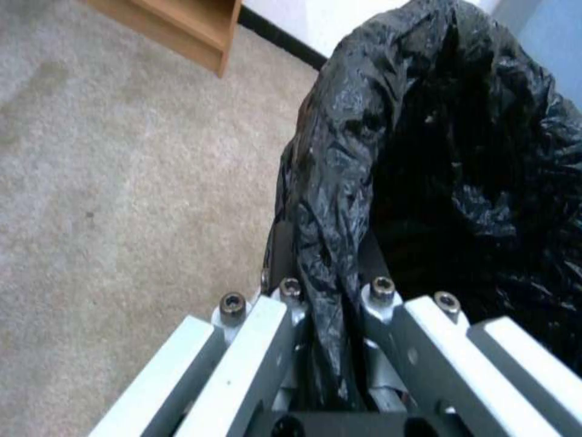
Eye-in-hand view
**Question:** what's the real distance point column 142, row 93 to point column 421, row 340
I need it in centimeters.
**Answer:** 68.1 centimeters

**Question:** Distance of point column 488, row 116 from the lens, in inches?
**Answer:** 6.9 inches

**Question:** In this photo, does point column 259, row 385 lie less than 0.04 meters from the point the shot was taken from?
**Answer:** no

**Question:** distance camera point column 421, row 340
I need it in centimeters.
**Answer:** 7.6 centimeters

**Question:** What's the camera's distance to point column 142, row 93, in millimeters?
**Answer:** 620 millimeters

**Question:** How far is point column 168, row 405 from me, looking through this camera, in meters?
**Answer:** 0.065 meters

